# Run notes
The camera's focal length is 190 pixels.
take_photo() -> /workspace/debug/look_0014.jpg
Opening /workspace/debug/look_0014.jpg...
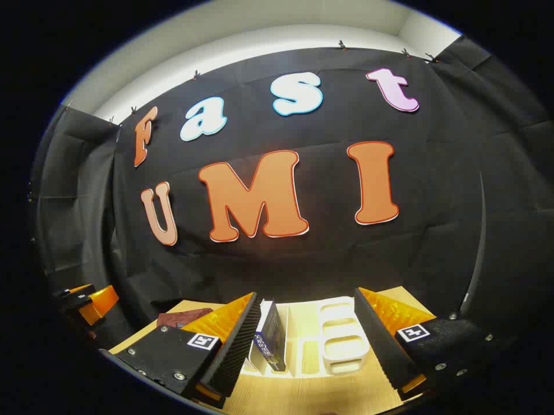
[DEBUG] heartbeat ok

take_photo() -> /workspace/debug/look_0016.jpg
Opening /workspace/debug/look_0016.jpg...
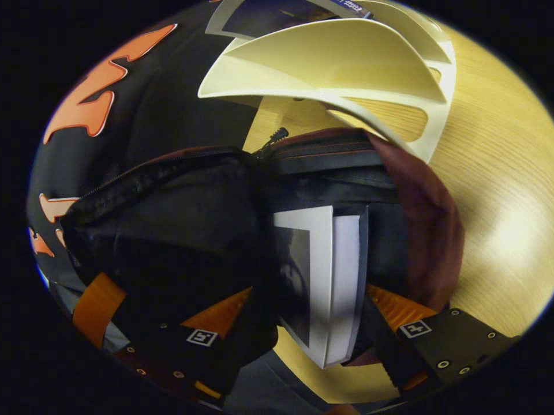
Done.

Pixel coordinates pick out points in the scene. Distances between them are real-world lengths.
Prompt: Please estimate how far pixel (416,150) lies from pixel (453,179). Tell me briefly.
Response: Approximately 5 cm.

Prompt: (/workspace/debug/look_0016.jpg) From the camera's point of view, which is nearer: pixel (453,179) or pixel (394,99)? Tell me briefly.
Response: Pixel (453,179), it seems.

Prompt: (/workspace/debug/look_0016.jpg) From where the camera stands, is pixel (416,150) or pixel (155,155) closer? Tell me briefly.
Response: Pixel (416,150) is nearer.

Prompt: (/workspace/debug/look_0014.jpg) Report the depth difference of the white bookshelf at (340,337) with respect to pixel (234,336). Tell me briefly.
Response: Close to 23 cm.

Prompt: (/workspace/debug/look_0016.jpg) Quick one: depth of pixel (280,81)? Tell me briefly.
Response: Roughly 21 cm from the viewpoint.

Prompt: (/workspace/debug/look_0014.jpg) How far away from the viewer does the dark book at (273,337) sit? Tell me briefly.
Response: 35 cm, roughly.

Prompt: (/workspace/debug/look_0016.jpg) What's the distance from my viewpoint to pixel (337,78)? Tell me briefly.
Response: That's 20 cm.

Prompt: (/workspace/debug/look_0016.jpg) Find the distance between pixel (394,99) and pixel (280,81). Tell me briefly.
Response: About 16 cm, straight-line.

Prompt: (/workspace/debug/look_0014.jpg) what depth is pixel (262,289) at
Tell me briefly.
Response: Around 72 cm.

